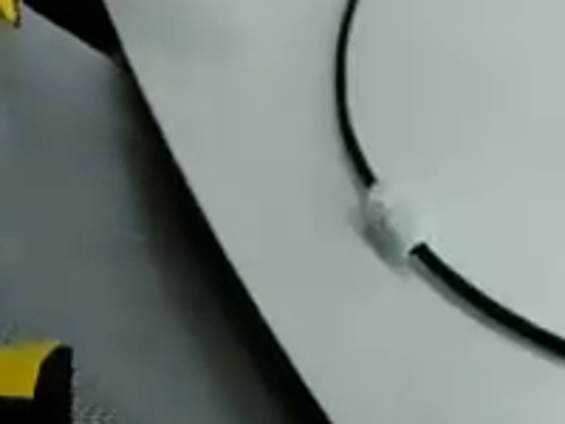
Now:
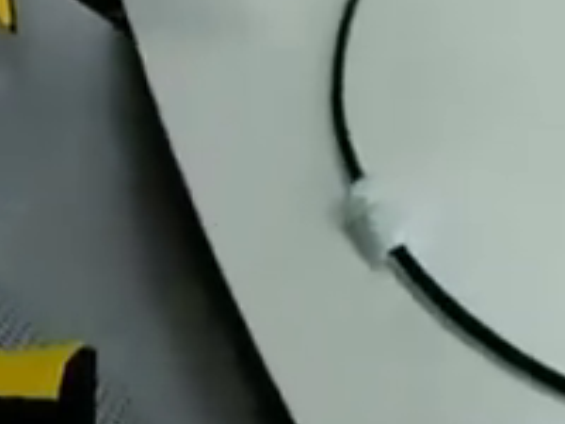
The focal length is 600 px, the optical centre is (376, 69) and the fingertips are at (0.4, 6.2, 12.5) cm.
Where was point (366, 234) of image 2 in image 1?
[386, 237]
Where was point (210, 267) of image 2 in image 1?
[229, 281]
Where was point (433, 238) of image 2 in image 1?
[444, 235]
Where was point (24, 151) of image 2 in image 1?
[30, 179]
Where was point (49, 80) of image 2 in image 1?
[47, 116]
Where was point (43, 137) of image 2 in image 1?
[49, 165]
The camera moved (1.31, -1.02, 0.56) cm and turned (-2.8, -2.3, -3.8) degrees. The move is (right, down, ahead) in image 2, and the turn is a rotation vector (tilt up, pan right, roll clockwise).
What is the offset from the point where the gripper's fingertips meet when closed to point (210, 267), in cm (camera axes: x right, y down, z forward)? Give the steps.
Match in image 1: (229, 281)
Lens distortion: large, but it mostly cancels out here
With the camera's turn undone = (229, 281) rotated by (2.8, 2.3, 3.8) degrees = (244, 238)
Parallax in x = 244 - 210 = 34 px
Pixels from centre = 244 - 376 = -132 px
Depth = (focal length × move right - pixels from centre × move ahead) / parallax = (600 × 1.31 - (-132) × 0.56) / 34 = (786 - (-73.92)) / 34 = 859.92 / 34 = 25.3 cm
Right of the camera ≈ -7.5 cm
Down from the camera ≈ 8.9 cm
From the fingertips = (right, down, depth) - fingertips = (-7.5, 8.9, 25.3) - (0.4, 6.2, 12.5) = (-7.9, 2.7, 12.8) cm
Would the fingertips close on that exact spot? no
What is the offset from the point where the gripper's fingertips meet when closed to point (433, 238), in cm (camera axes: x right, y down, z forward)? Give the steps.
Match in image 1: (444, 235)
Lens distortion: small
With the camera's turn undone = (444, 235) rotated by (2.8, 2.3, 3.8) degrees = (457, 209)
Parallax in y = 209 - 238 = -29 px
Pixels from centre = 209 - 69 = 140 px
Depth = (focal length × move down - pixels from centre × move ahead) / parallax = (600 × (-1.02) - 140 × 0.56) / (-29) = (-612 - 78.4) / (-29) = -690.4 / (-29) = 23.8 cm
Right of the camera ≈ 2.3 cm
Down from the camera ≈ 6.9 cm
From the fingertips = (right, down, depth) - fingertips = (2.3, 6.9, 23.8) - (0.4, 6.2, 12.5) = (1.9, 0.7, 11.3) cm
Would the fingertips close on that exact spot? no
